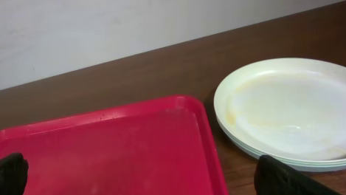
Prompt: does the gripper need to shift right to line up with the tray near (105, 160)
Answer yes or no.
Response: no

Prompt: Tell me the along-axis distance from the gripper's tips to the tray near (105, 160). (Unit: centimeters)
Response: 19

